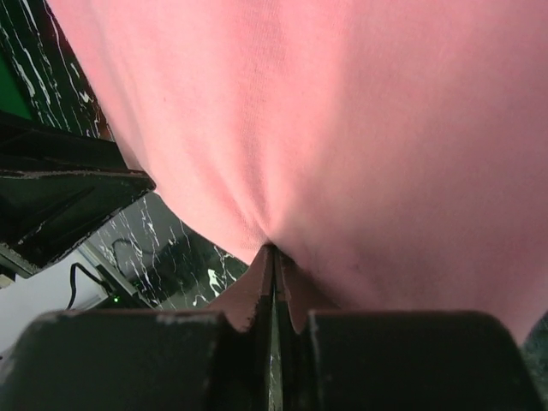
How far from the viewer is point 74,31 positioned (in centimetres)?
15.5

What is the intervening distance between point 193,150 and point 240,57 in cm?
5.3

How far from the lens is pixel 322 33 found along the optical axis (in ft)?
0.260

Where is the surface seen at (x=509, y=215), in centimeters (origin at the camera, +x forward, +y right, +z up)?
(7.6, 5.3, -0.1)

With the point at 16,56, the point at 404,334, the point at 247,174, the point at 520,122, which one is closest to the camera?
the point at 404,334

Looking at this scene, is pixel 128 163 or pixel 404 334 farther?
pixel 128 163

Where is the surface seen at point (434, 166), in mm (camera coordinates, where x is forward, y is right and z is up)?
(79, 37, 10)

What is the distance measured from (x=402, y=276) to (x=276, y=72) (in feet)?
0.233

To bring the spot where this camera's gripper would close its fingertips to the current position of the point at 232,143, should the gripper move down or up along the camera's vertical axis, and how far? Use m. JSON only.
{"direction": "up", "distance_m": 0.043}

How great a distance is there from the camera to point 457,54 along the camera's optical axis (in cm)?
6.4

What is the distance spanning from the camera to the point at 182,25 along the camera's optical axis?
0.352 ft

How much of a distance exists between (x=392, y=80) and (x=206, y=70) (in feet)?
0.209

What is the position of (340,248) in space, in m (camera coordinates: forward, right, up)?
(0.113, 0.021, -0.013)

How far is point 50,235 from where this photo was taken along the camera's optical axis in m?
0.189

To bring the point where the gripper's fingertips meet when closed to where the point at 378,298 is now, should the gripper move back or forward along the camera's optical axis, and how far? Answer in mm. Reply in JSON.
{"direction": "back", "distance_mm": 35}

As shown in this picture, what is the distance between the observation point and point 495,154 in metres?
0.070

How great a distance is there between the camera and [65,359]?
0.103 ft

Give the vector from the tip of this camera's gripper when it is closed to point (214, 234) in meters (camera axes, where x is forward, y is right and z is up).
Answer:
(0.023, -0.030, 0.007)

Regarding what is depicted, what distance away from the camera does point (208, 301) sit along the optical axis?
0.291 m

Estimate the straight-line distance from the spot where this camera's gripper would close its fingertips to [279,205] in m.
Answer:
0.033

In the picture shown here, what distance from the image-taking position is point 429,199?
0.277ft

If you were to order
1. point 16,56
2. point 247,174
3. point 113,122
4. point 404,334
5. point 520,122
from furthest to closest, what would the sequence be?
point 16,56 → point 113,122 → point 247,174 → point 520,122 → point 404,334

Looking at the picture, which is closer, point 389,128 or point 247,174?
point 389,128

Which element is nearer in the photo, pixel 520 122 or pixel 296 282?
pixel 520 122

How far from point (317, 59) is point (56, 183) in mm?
158

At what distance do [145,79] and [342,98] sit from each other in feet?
0.299

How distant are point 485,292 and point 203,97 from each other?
10.7 cm
